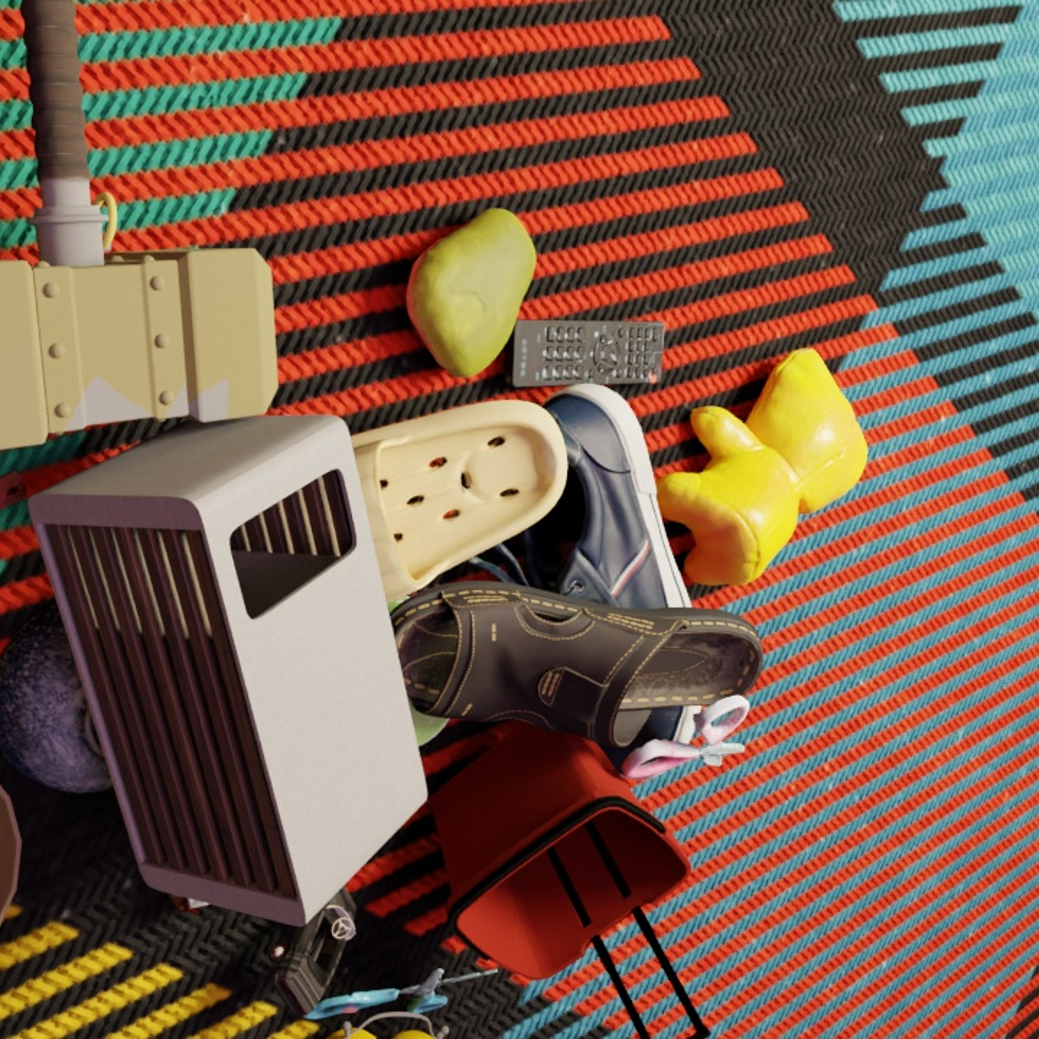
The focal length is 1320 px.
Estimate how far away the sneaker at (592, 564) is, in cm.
91.3
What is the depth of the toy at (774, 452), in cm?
102.4
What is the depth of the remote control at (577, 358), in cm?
93.3
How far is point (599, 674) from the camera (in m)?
0.79
